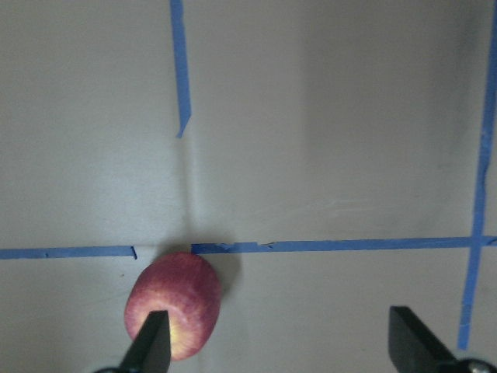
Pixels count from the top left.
Aligning the TCP with the apple seen at (180,284) requires a shift to the left.
Along where the gripper points, the separation between its tips and the apple seen at (180,284) is 10.7 cm.
